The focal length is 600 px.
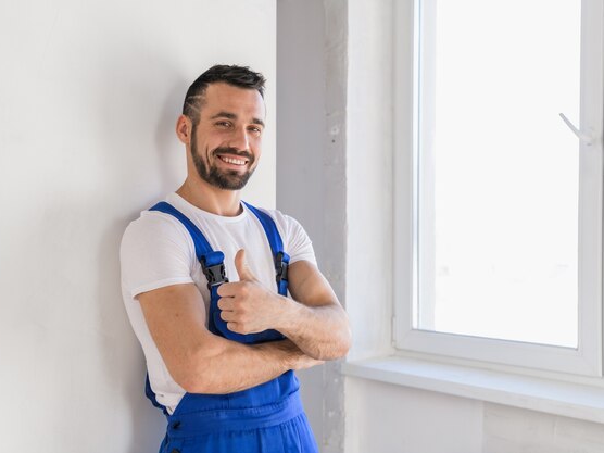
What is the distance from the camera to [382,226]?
2.37 meters

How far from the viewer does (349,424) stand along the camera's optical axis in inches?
87.3

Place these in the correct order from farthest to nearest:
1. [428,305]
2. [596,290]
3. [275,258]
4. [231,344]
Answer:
[428,305] → [596,290] → [275,258] → [231,344]

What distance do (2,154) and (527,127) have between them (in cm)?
165

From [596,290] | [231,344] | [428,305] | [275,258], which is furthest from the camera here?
[428,305]

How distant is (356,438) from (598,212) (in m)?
1.17

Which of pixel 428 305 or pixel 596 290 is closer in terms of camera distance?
pixel 596 290

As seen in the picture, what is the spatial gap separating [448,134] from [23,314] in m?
1.65

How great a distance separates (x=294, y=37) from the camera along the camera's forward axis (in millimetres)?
2463

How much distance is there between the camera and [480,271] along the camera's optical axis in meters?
2.19

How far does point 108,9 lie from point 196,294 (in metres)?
0.67

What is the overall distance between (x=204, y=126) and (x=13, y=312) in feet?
1.87

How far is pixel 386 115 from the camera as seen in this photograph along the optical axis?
2380mm

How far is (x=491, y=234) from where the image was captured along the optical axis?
7.08ft

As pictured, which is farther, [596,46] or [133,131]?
[596,46]

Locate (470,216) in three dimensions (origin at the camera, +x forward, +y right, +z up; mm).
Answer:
(2224, 631, 37)

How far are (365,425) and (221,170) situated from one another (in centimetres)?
129

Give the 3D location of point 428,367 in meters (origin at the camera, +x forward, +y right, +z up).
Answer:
(2.13, 0.45, -0.51)

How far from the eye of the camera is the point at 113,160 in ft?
4.45

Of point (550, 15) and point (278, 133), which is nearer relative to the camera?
point (550, 15)

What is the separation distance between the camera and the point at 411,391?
6.89 ft

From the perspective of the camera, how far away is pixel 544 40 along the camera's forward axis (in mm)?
2016

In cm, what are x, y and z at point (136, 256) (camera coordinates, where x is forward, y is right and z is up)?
(124, -34, -6)
